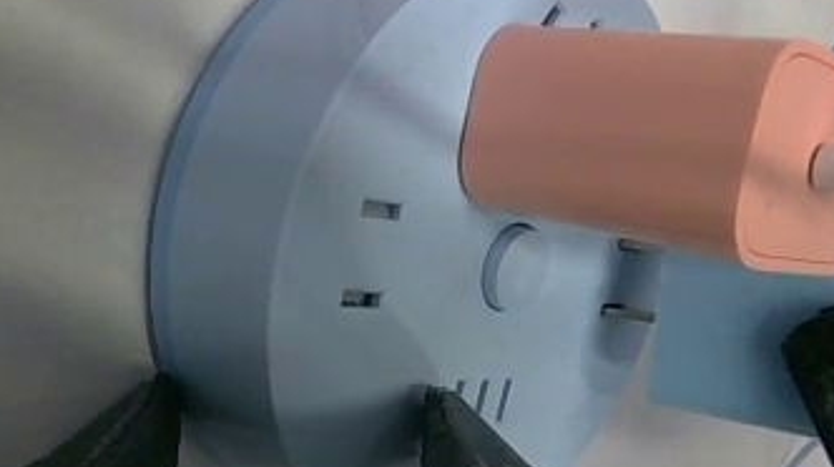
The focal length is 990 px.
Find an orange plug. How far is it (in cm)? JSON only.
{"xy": [654, 146], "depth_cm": 11.9}
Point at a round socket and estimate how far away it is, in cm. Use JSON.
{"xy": [340, 259], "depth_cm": 13.3}
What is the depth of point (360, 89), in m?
0.13
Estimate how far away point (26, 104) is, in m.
0.13
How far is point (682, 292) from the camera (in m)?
0.16
